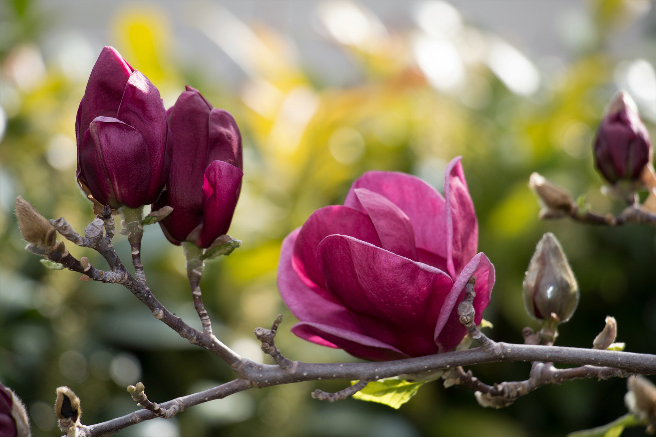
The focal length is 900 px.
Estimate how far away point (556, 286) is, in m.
0.38
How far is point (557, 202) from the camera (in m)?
0.43
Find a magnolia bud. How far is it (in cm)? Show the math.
Location: (622, 141)
Endpoints: (621, 179), (622, 91)
Span in pixels = sqrt((622 - 621)**2 + (179 - 91)**2) = 88 px
Actual span ~ 4.2 cm
Distance from the camera = focal length * actual span / span in pixels = 900 * 4.2 / 88 = 43.0 cm
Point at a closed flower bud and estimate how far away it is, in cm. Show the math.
Location: (121, 135)
Endpoints: (112, 48), (128, 206)
Span in pixels = sqrt((128 - 112)**2 + (206 - 48)**2) = 159 px
Actual span ~ 5.7 cm
Distance from the camera = focal length * actual span / span in pixels = 900 * 5.7 / 159 = 32.3 cm
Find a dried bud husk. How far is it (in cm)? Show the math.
Location: (550, 282)
Endpoints: (546, 232), (560, 321)
Span in pixels = sqrt((560 - 546)**2 + (321 - 232)**2) = 90 px
Actual span ~ 3.8 cm
Distance from the camera = focal length * actual span / span in pixels = 900 * 3.8 / 90 = 38.0 cm
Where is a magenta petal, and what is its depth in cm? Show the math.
Location: (386, 291)
Endpoints: (321, 242), (437, 348)
Span in pixels = sqrt((437 - 321)**2 + (348 - 242)**2) = 157 px
Actual span ~ 5.8 cm
Distance from the camera = focal length * actual span / span in pixels = 900 * 5.8 / 157 = 33.2 cm
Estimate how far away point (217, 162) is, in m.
0.33
